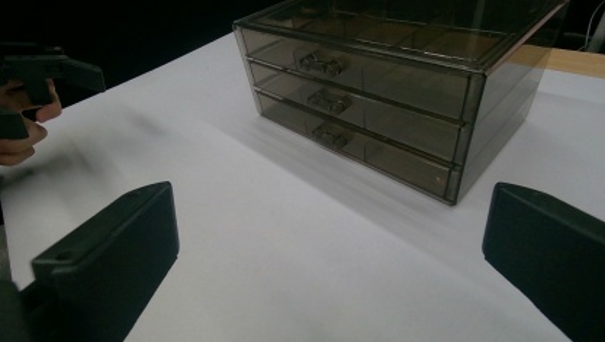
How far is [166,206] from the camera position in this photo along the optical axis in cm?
8.2

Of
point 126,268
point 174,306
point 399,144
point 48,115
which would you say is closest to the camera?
point 126,268

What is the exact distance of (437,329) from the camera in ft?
0.563

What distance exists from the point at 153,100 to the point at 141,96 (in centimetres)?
3.2

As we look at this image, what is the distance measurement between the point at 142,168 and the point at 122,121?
5.05 inches

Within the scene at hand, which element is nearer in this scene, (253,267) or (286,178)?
(253,267)

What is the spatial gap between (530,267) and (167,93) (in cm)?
47.4

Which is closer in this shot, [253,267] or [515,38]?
[515,38]

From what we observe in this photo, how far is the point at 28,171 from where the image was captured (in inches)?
14.16

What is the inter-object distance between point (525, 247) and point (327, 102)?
0.206m

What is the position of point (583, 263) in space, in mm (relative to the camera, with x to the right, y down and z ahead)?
(57, 19, 63)

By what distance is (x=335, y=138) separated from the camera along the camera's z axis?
28.0cm

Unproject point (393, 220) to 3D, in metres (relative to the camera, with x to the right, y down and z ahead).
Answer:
(0.066, 0.036, 0.230)

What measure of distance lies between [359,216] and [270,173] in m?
0.095

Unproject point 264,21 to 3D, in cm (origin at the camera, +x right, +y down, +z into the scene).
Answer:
(-3.7, -14.8, 30.9)

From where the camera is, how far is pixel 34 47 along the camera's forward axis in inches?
12.08

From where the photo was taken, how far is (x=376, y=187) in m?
0.256

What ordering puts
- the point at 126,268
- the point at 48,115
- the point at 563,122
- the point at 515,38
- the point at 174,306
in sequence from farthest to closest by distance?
the point at 48,115 > the point at 563,122 > the point at 174,306 > the point at 515,38 > the point at 126,268

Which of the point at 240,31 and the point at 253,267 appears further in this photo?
the point at 240,31

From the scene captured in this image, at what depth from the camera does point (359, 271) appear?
0.671 ft

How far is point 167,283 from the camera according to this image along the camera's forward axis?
221mm

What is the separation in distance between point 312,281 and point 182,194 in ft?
0.502

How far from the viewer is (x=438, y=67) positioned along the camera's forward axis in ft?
0.585
